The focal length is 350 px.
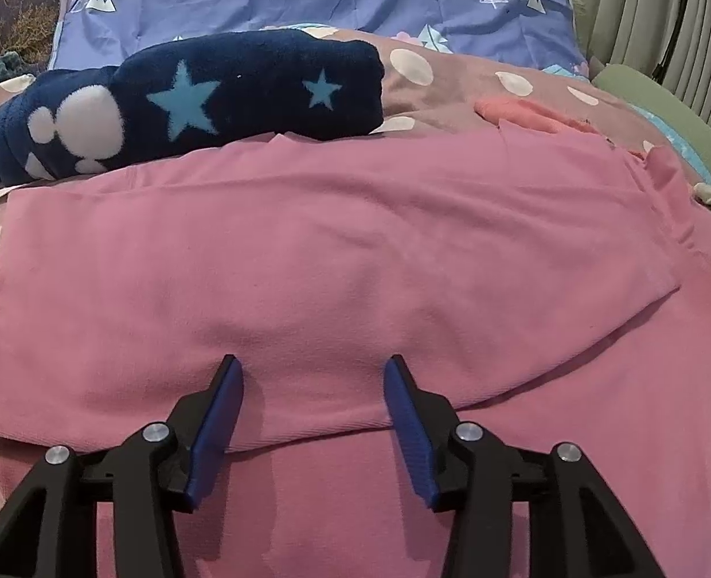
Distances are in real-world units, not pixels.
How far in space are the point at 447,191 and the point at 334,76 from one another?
11.3 centimetres

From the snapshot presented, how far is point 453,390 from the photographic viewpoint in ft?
0.368

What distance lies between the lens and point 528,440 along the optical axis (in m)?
0.102

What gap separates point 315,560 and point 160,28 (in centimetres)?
92.0

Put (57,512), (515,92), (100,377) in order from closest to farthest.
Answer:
(57,512)
(100,377)
(515,92)

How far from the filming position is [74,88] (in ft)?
0.542

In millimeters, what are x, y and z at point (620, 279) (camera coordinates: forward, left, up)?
(152, -144, 3)

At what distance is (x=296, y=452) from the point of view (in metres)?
0.094

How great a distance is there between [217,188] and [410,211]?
0.094 metres

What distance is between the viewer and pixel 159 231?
0.140 m

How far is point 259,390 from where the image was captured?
0.105m

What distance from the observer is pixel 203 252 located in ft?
0.439

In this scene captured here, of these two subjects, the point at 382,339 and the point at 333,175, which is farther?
the point at 333,175

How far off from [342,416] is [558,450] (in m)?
0.063

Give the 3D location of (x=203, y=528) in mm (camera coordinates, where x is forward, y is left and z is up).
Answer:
(76, 40, -69)

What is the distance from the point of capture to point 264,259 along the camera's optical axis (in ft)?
0.444

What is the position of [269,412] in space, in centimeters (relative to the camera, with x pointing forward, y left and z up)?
(10.1, 2.5, -3.8)

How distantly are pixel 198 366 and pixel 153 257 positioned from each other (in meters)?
0.057

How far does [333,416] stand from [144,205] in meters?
0.137

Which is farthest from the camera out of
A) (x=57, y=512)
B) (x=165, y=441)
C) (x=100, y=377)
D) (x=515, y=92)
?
(x=515, y=92)

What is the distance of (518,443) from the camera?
3.98 inches

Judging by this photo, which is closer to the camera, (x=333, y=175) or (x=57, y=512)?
(x=57, y=512)

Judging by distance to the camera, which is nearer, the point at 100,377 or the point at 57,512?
the point at 57,512
